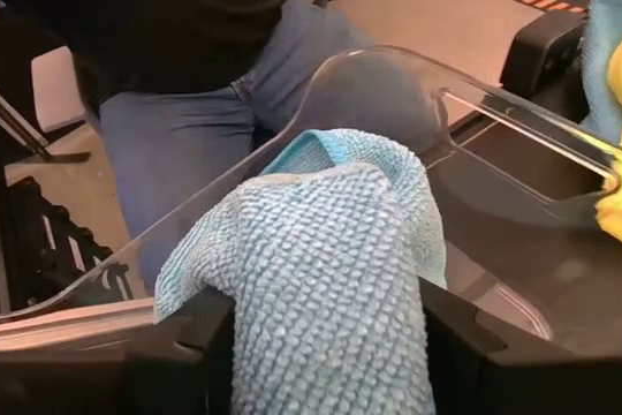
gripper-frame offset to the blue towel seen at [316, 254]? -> Left: 0.4 centimeters, up: 2.1 centimeters, back: 2.9 centimeters
